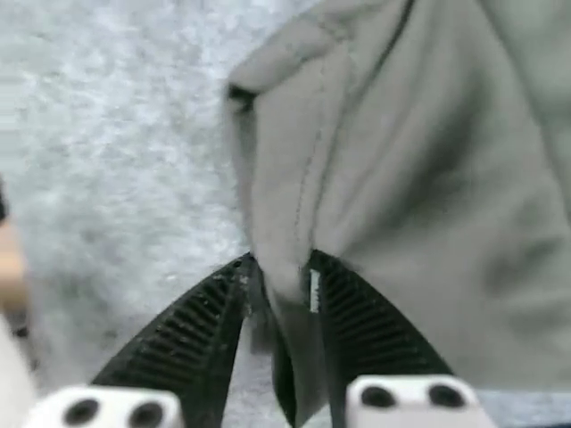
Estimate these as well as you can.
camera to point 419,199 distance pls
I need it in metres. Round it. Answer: Approx. 0.11 m
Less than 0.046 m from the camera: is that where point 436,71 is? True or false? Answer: False
